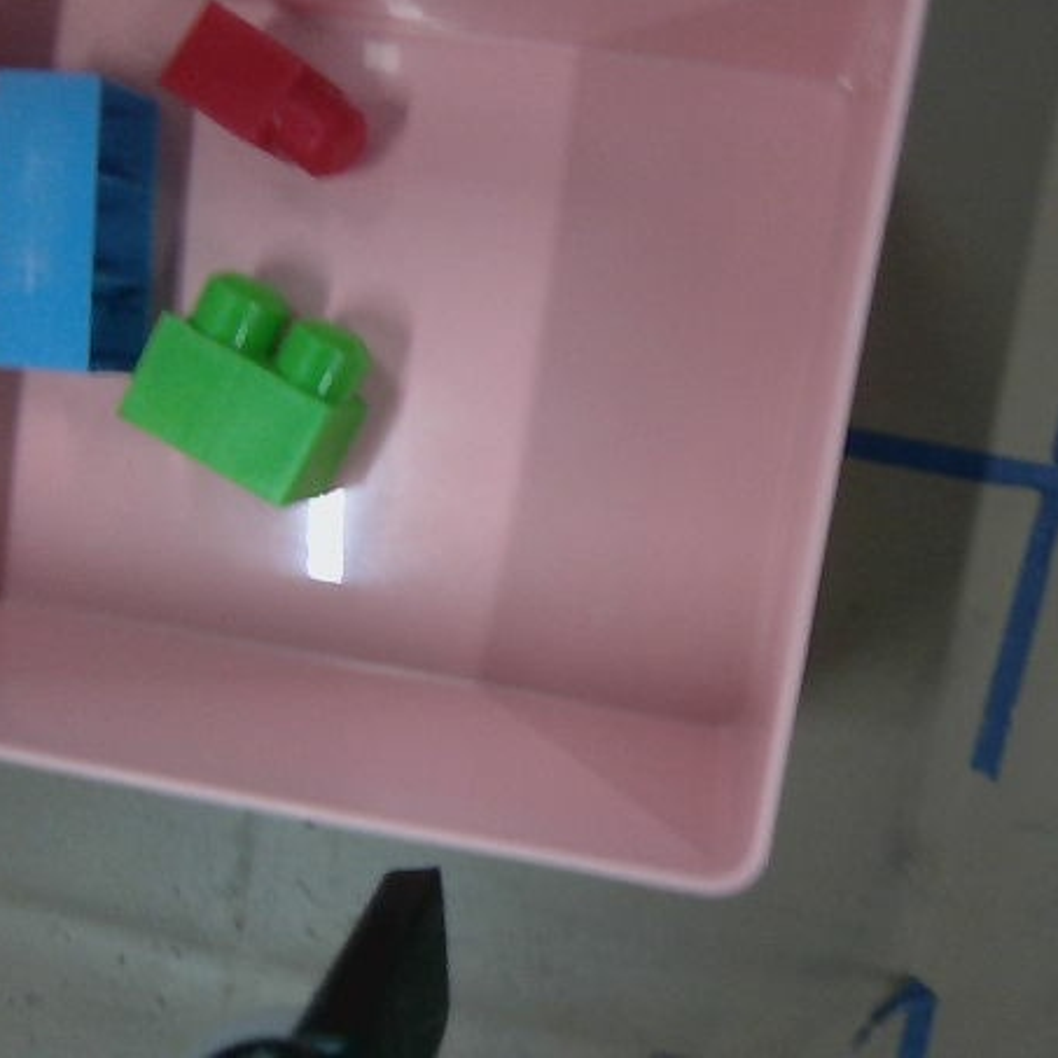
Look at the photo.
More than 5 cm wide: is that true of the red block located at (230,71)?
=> No.
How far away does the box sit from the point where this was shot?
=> 36.4 cm, roughly.
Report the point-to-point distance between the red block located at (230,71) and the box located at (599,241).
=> 12.5 cm
